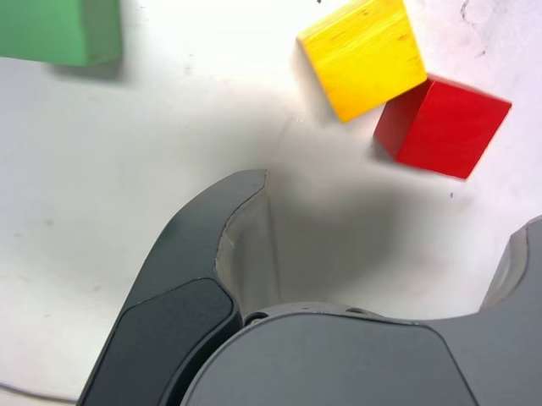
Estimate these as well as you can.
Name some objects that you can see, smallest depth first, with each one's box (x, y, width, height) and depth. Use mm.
- green block: [0, 0, 122, 66], 131 mm
- yellow wooden cube: [298, 0, 129, 122], 135 mm
- red cube: [374, 75, 138, 104], 151 mm

